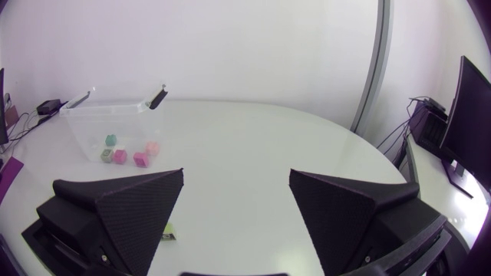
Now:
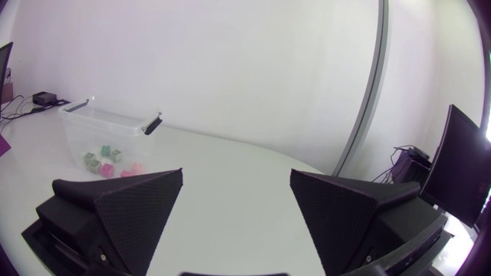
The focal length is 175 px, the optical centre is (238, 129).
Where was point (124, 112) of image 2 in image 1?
[128, 93]
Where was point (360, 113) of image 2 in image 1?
[373, 61]
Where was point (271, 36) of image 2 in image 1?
out of view
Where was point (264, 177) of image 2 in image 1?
[282, 135]
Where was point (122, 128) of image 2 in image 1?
[125, 108]
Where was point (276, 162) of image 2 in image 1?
[293, 119]
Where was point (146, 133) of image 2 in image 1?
[152, 107]
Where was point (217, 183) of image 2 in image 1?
[235, 148]
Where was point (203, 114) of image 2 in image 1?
[211, 81]
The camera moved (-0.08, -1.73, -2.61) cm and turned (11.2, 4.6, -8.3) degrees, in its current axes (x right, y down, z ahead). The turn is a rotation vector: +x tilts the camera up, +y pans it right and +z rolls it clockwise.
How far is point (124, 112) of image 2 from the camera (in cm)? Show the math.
Match in image 1: (128, 93)
Lens distortion: too large to triangulate
Depth ≈ 45.1 cm
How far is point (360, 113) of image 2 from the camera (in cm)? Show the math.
Match in image 1: (373, 61)
Lens distortion: too large to triangulate
Depth ≈ 58.2 cm
